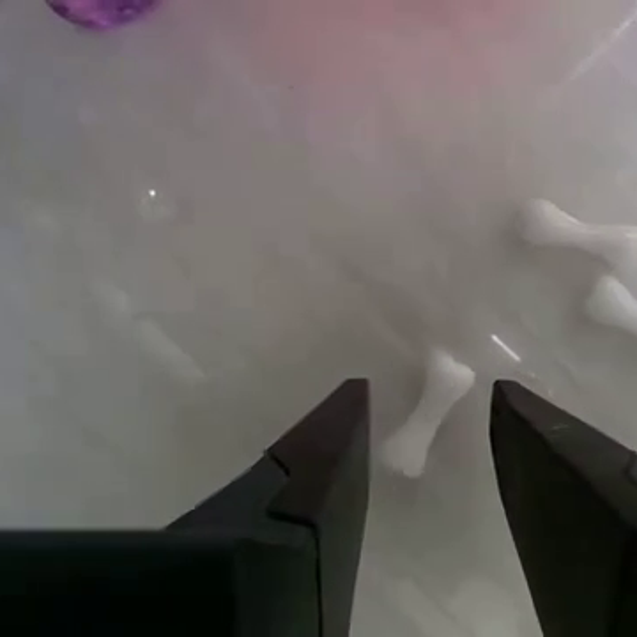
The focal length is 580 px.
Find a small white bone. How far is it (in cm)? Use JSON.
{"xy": [450, 377], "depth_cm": 12.0}
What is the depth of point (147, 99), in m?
0.12
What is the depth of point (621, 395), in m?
0.12
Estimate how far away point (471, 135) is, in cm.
12.3
